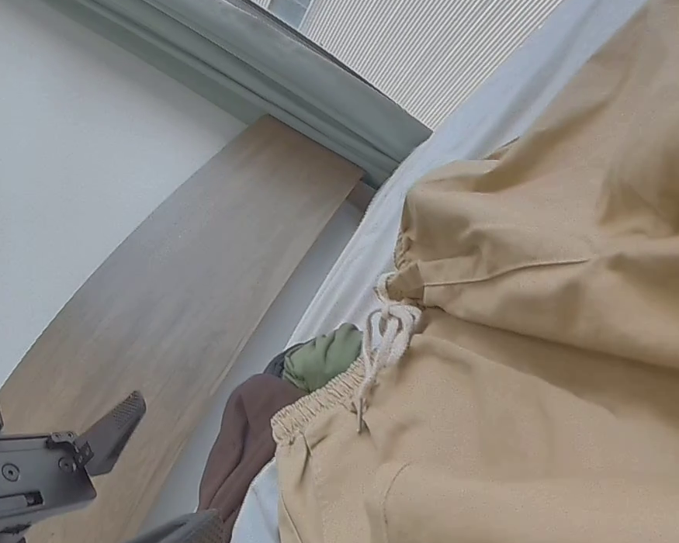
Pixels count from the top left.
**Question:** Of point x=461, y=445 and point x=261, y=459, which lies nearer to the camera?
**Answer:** point x=461, y=445

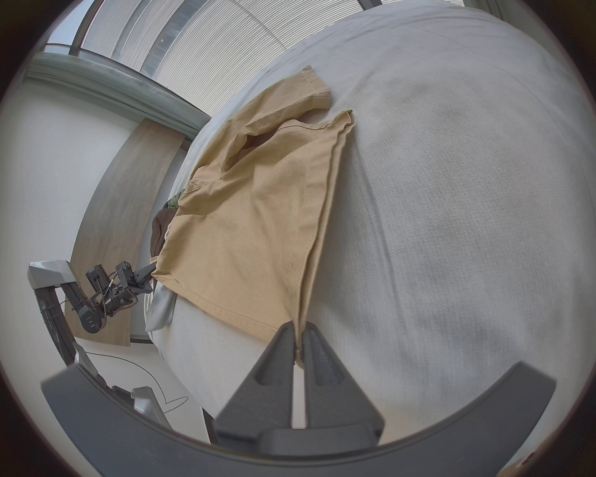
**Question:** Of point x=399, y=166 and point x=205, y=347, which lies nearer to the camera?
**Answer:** point x=399, y=166

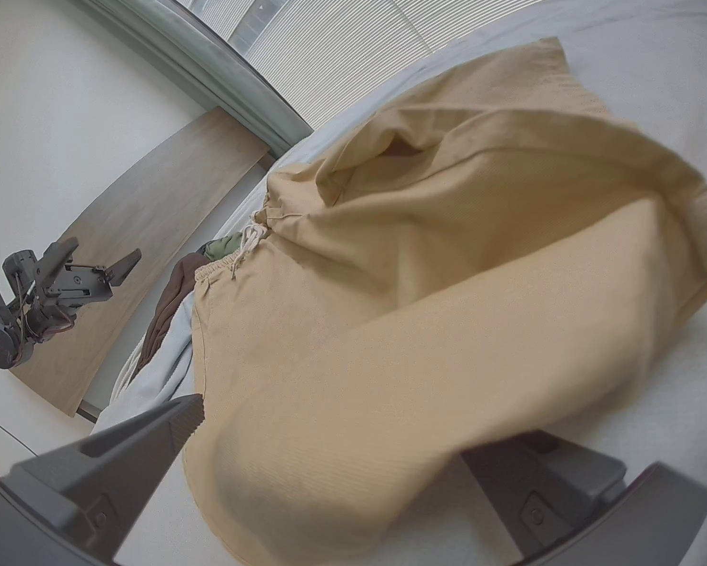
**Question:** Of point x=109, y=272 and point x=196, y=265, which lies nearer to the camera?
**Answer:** point x=109, y=272

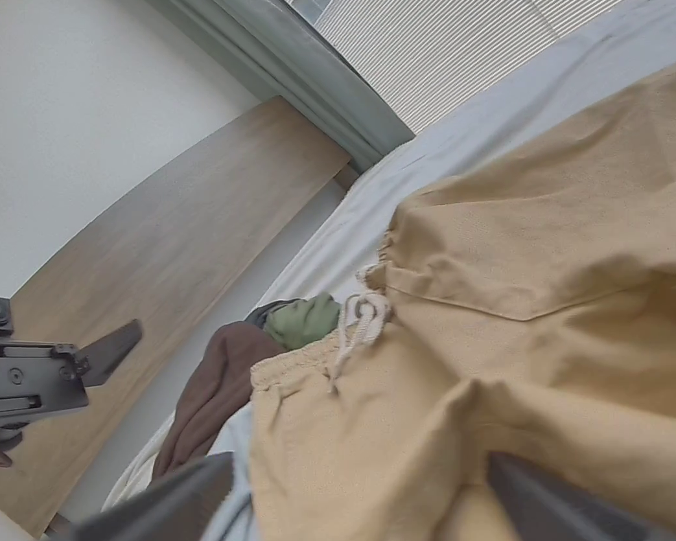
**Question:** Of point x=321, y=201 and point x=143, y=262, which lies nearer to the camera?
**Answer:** point x=143, y=262

